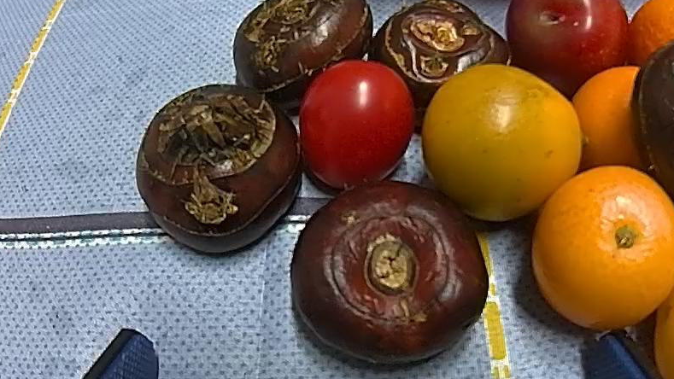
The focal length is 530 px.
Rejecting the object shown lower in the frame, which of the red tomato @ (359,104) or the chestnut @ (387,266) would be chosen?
The red tomato.
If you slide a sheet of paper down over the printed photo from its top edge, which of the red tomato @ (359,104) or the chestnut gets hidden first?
The red tomato.
